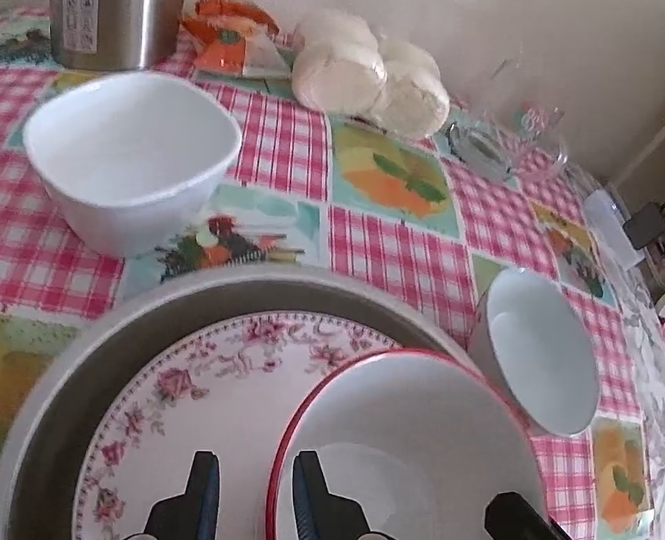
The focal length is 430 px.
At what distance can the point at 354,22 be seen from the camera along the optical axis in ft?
1.224

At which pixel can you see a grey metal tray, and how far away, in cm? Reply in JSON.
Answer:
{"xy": [113, 330], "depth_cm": 13.9}

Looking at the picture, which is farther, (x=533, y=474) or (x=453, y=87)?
(x=453, y=87)

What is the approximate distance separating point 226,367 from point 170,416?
31 millimetres

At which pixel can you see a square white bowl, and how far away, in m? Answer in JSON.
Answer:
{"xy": [132, 154], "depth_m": 0.263}

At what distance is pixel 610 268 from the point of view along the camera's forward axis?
0.478 m

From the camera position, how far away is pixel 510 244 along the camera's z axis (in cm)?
37.6

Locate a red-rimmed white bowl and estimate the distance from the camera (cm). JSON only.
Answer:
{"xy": [406, 433], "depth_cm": 14.8}

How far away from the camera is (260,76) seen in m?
0.365

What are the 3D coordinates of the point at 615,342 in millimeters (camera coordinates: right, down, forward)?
(313, 58, 389)

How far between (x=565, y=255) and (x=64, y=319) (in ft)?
1.506

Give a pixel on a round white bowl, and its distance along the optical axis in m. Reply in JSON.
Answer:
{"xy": [542, 356], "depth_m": 0.276}

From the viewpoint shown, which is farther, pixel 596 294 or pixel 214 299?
pixel 596 294

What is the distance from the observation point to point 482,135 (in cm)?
41.9

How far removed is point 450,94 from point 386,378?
20.30 inches

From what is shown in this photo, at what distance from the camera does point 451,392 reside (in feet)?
0.469

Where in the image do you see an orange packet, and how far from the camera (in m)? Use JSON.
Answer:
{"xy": [232, 40], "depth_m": 0.336}

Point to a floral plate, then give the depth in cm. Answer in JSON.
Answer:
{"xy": [177, 405], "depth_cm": 15.0}

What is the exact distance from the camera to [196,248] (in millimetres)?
245

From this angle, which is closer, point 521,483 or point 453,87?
point 521,483

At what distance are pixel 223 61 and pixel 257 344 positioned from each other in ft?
0.913

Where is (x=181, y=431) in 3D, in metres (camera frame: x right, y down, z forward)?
(-0.058, 0.062, 0.149)

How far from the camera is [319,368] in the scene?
0.622ft
